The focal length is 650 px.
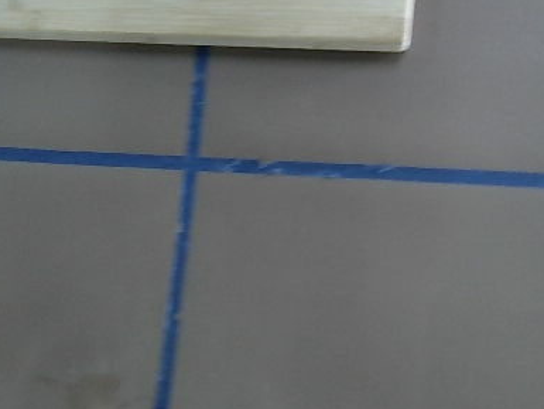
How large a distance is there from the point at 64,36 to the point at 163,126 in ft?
0.317

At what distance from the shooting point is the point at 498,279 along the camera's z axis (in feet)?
1.324

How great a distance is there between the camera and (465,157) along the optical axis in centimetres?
41.7

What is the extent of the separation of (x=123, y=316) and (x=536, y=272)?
10.78 inches

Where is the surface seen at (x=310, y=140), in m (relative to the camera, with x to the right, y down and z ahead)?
(0.026, -0.043, 0.441)

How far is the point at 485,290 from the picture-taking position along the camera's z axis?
404 millimetres

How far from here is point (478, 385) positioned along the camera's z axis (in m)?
0.398

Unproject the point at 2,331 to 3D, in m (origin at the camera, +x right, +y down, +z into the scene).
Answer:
(-0.187, 0.089, 0.471)

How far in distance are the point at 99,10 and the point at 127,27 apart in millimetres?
25

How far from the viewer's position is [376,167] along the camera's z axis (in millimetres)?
429

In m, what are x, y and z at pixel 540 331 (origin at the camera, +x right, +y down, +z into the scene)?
(0.167, 0.079, 0.394)

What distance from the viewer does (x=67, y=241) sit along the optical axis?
1.539 ft

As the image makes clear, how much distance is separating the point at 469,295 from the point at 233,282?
15.5 cm

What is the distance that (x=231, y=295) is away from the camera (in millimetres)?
439

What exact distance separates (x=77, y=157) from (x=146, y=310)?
0.120m

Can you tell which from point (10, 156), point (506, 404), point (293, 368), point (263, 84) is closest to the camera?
point (506, 404)

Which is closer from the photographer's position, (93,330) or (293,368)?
(293,368)

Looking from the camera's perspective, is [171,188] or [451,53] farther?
[171,188]

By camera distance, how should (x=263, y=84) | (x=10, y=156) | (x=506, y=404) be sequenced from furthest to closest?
(x=10, y=156) → (x=263, y=84) → (x=506, y=404)

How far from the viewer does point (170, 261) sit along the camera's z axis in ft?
1.480

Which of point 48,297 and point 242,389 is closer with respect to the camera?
point 242,389

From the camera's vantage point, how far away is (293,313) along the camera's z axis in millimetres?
429

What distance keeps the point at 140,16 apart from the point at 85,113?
0.080m
